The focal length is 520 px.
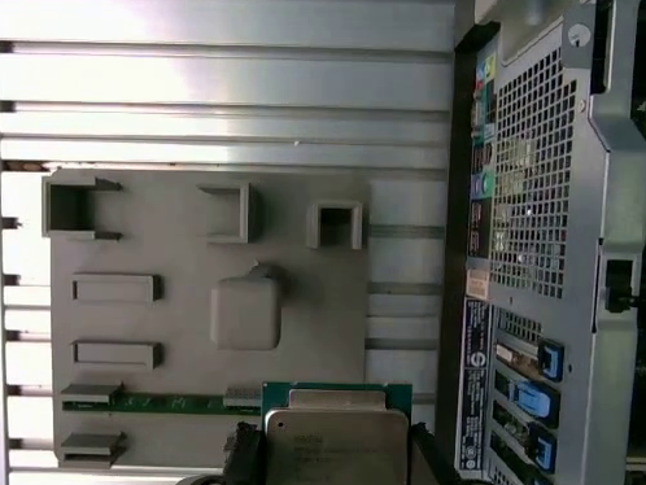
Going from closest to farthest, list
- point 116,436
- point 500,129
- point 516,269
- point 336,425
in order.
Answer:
point 336,425, point 516,269, point 500,129, point 116,436

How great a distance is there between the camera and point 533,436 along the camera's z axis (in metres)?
0.229

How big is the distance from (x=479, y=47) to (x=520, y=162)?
103 millimetres

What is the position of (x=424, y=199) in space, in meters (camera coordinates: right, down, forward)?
(0.070, -0.030, 0.360)

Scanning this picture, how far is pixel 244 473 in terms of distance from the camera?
119 mm

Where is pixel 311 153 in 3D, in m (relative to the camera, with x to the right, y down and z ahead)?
(-0.008, -0.060, 0.356)

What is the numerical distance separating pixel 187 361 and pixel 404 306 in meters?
0.156

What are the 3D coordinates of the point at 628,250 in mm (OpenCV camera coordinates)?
(113, 3, 193)

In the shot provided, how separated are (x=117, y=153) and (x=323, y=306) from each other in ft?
0.579

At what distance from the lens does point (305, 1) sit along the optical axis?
35.4 centimetres

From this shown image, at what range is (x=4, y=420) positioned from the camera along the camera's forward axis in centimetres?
35.4

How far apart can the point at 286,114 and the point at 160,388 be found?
0.208m

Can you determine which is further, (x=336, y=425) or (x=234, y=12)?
(x=234, y=12)

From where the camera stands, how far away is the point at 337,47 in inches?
13.97

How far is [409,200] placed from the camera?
1.179 ft

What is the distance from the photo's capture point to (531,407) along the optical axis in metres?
0.228

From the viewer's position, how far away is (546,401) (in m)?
0.221

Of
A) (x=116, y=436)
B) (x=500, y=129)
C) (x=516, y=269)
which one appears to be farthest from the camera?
(x=116, y=436)

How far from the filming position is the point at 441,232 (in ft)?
1.182

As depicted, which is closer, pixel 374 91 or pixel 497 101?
pixel 497 101

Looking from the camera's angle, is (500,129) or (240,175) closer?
(500,129)

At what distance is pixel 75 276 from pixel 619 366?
1.023 feet

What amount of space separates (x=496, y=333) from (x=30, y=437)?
13.21 inches
